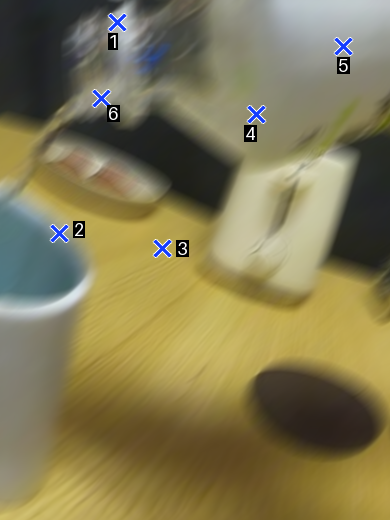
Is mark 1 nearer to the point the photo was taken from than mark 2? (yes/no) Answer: yes
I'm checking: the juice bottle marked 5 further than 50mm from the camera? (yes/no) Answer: yes
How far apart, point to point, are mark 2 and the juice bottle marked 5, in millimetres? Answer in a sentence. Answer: It comes to 115mm.
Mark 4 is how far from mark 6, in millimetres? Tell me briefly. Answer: About 42mm, straight-line.
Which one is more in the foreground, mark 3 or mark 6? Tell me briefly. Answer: Looks like mark 6.
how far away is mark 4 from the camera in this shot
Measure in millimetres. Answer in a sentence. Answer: Mark 4 sits about 81mm away.
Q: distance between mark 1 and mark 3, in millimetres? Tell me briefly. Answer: Approximately 379mm.
